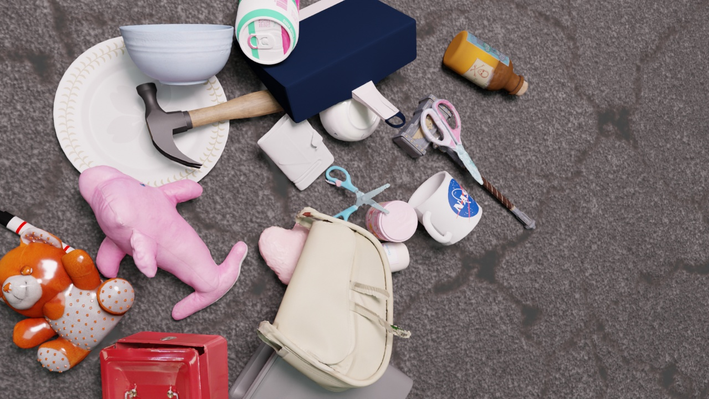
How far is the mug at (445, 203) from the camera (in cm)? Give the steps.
Edge pixels: (422, 183), (468, 234)
Actual size ≈ 11.5 cm
Size in the image = √((468 − 422)² + (234 − 183)²) = 69 px
Focal length ≈ 510 px
Depth = focal length × actual size ÷ size in the image = 510 × 11.5 ÷ 69 = 85.0 cm
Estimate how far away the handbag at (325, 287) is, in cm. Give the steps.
Edge pixels: (369, 231), (317, 384)
Actual size ≈ 22.4 cm
Size in the image = √((369 − 317)² + (384 − 231)²) = 162 px
Depth = focal length × actual size ÷ size in the image = 510 × 22.4 ÷ 162 = 70.5 cm
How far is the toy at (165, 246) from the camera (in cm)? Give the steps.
Edge pixels: (97, 252), (247, 251)
Actual size ≈ 20.9 cm
Size in the image = √((247 − 97)² + (252 − 251)²) = 150 px
Depth = focal length × actual size ÷ size in the image = 510 × 20.9 ÷ 150 = 71.1 cm
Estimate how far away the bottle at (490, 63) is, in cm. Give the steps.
Edge pixels: (449, 43), (525, 91)
Actual size ≈ 16.1 cm
Size in the image = √((525 − 449)² + (91 − 43)²) = 90 px
Depth = focal length × actual size ÷ size in the image = 510 × 16.1 ÷ 90 = 91.2 cm
